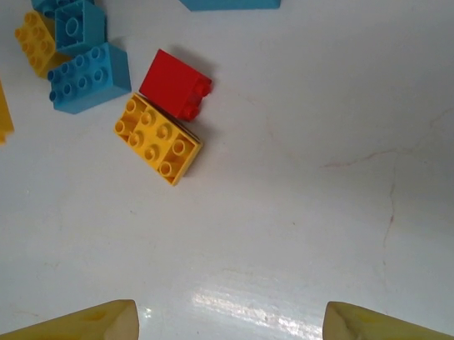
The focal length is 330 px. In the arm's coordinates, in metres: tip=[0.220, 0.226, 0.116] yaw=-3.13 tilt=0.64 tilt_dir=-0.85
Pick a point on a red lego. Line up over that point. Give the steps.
Red lego: pixel (177, 87)
Where the gripper would land: (309, 259)
Error right in the image ~ -0.080 m
Error up in the image ~ 0.105 m
Image right, in the arm's axes = (cos(yaw), sin(yaw)) = (cos(-3.13), sin(-3.13)) = (-1.000, -0.012)
Image up, in the arm's axes = (-sin(yaw), cos(yaw)) = (0.012, -1.000)
Move = error right * image right + error up * image up = -0.080 * (-1.000, -0.012) + 0.105 * (0.012, -1.000) = (0.081, -0.104) m
New position = tip + move = (0.220, 0.226) + (0.081, -0.104) = (0.301, 0.122) m
Length of the move = sqrt(0.081**2 + (-0.104)**2) = 0.132 m
Lined up before the move (within 0.02 m)? 0.132 >= 0.02, so no
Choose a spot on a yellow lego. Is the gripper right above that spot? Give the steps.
Yellow lego: pixel (170, 147)
Where the gripper would land: (309, 259)
Error right in the image ~ -0.083 m
Error up in the image ~ 0.067 m
Image right, in the arm's axes = (cos(yaw), sin(yaw)) = (cos(-3.13), sin(-3.13)) = (-1.000, -0.012)
Image up, in the arm's axes = (-sin(yaw), cos(yaw)) = (0.012, -1.000)
Move = error right * image right + error up * image up = -0.083 * (-1.000, -0.012) + 0.067 * (0.012, -1.000) = (0.084, -0.066) m
New position = tip + move = (0.220, 0.226) + (0.084, -0.066) = (0.304, 0.160) m
Length of the move = sqrt(0.084**2 + (-0.066)**2) = 0.107 m
Lined up (within 0.02 m)? 0.107 >= 0.02, so no
